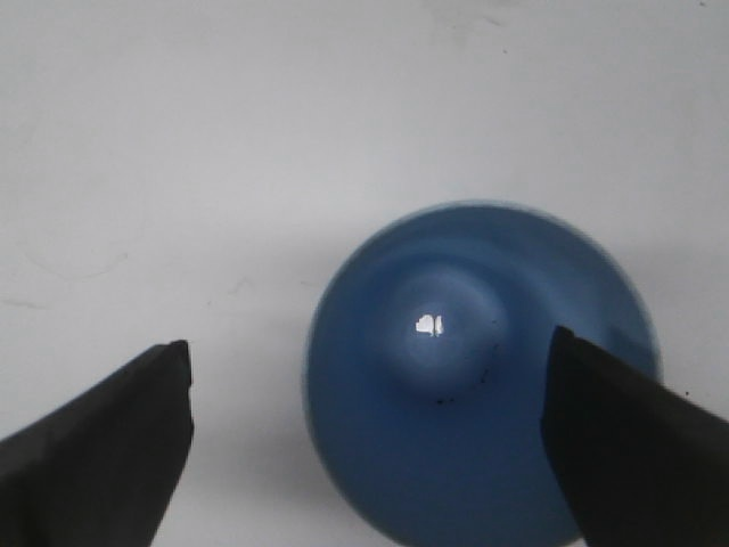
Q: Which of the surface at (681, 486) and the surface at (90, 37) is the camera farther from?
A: The surface at (90, 37)
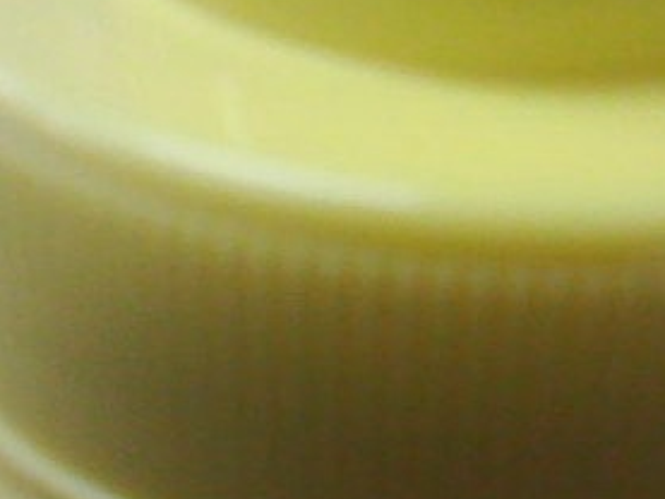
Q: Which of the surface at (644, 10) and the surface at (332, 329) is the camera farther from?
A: The surface at (644, 10)
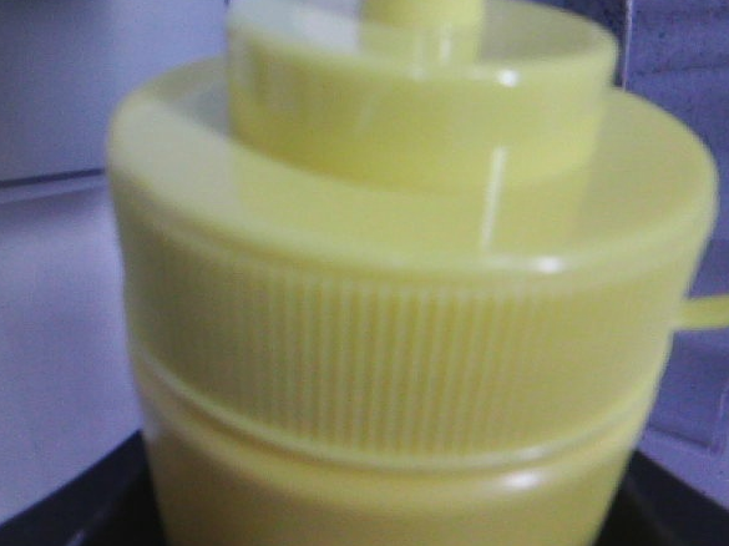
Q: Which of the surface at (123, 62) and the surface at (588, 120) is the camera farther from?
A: The surface at (123, 62)
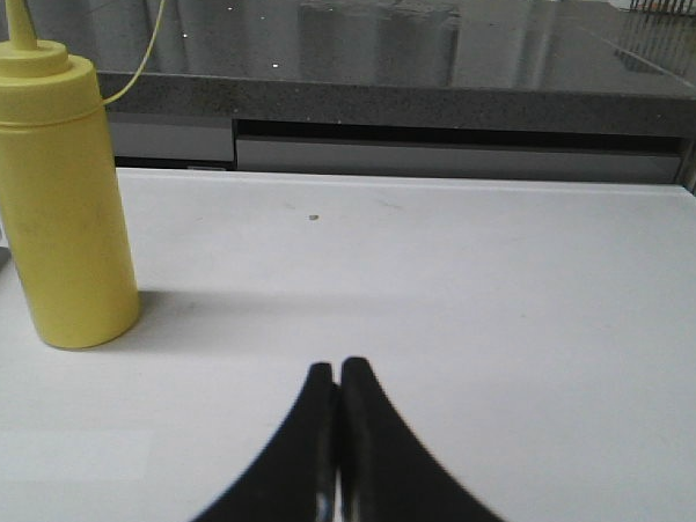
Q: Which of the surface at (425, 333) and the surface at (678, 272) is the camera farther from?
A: The surface at (678, 272)
